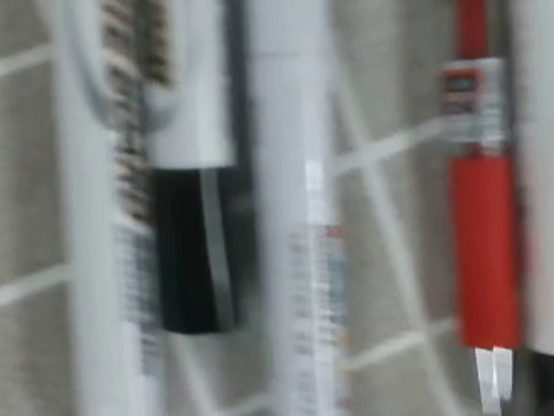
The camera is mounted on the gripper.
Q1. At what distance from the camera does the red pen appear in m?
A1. 0.202 m

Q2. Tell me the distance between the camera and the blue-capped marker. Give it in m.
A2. I don't see a blue-capped marker.

